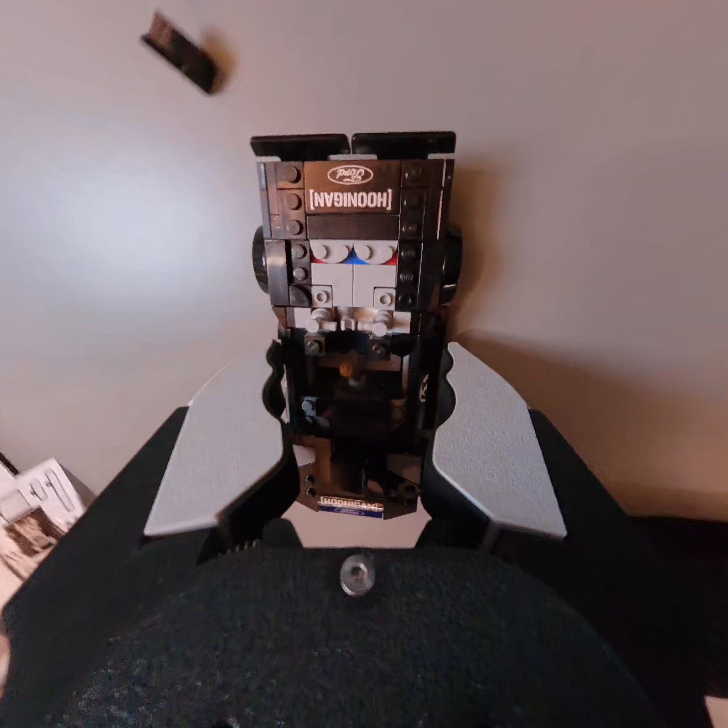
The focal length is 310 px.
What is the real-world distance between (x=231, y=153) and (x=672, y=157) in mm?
166

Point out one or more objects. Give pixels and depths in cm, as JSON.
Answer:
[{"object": "black lego car", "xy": [354, 244], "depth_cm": 10.8}, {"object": "grey table", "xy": [118, 236], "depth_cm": 14.5}]

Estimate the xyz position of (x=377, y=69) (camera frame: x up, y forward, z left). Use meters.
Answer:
(0.106, 0.110, -0.005)

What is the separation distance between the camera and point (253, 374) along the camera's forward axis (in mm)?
101

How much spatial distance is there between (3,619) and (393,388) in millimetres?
273

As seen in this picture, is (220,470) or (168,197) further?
(168,197)

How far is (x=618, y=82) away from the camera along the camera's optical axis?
0.338ft

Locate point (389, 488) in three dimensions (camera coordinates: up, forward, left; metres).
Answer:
(-0.058, 0.142, -0.012)

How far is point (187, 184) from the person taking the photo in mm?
132

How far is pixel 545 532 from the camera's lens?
59mm

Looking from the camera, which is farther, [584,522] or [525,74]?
[525,74]

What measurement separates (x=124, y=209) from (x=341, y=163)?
0.11m

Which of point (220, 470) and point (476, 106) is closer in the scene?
point (220, 470)

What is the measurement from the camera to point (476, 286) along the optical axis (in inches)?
5.27

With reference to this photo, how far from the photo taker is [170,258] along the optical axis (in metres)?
0.15

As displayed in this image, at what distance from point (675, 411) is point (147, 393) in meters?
0.27

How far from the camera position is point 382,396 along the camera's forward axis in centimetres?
12.9

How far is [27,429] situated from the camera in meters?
0.20
